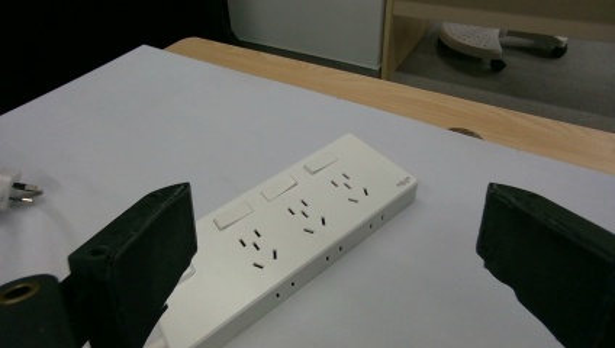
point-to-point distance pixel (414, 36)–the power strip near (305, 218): 1.7 m
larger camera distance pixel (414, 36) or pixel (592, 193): pixel (414, 36)
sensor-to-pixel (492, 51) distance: 1.5 m
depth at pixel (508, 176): 0.3 m
